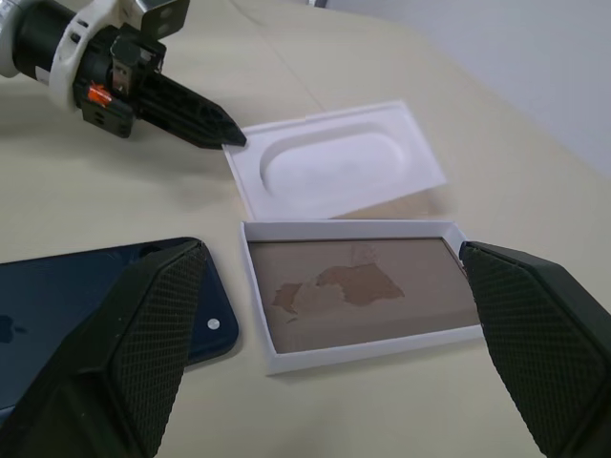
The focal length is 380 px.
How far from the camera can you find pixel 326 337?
21.4 centimetres

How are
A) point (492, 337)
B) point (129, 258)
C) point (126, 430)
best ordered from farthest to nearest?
point (129, 258), point (492, 337), point (126, 430)

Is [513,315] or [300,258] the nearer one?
[513,315]

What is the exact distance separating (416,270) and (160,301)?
228 millimetres

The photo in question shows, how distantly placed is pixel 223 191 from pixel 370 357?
149 millimetres

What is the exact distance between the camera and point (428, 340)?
0.715 feet

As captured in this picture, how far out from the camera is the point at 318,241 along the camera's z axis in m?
0.265

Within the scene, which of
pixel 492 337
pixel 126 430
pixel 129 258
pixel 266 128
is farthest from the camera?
pixel 266 128

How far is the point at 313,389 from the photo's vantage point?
0.184 meters

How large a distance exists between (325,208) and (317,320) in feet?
0.299

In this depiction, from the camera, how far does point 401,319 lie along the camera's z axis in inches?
9.32

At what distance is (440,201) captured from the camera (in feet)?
1.075

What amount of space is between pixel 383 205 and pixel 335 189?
1.65 inches

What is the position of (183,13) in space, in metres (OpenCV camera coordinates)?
(-0.084, -0.155, 0.268)

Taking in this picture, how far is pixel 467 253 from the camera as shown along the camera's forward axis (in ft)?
0.319

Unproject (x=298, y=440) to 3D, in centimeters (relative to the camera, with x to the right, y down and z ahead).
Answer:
(-0.1, 9.4, 16.5)

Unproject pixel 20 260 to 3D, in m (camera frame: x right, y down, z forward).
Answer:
(-0.146, 0.017, 0.194)

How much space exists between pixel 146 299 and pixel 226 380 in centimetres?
12.7

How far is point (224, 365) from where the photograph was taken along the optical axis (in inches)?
7.23

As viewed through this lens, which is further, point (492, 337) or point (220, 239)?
point (220, 239)

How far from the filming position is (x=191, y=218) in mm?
245

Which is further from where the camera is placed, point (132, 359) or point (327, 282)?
point (327, 282)

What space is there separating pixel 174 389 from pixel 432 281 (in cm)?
22.6
